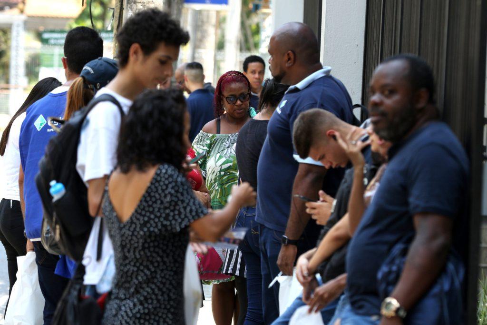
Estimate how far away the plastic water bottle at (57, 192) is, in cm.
620.3
